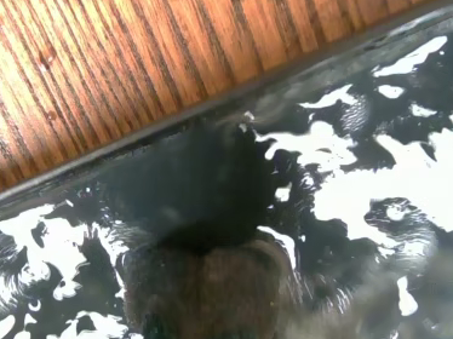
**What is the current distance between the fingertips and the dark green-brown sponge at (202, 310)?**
2.1cm

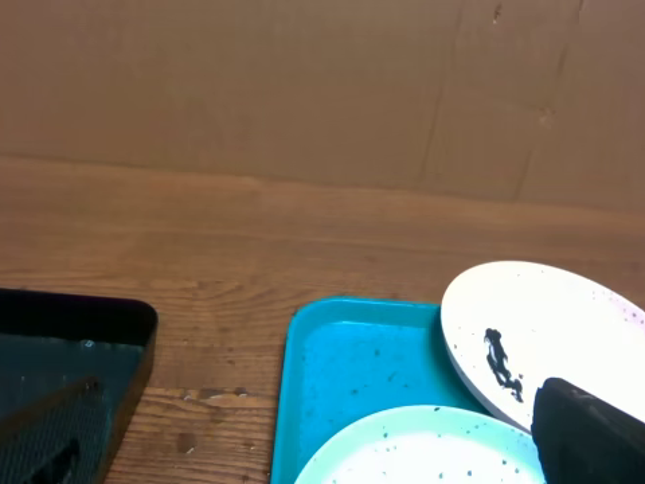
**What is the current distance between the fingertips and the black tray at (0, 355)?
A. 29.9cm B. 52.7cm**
A.

